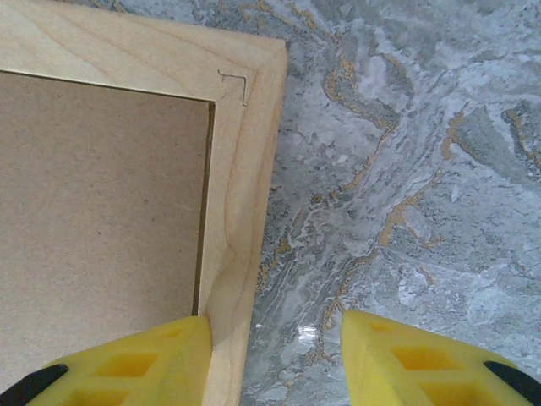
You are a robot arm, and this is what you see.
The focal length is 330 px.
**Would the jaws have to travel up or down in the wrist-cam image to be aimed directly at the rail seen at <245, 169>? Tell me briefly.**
It's up.

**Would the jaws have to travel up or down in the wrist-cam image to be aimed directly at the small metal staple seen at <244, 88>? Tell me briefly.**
It's up.

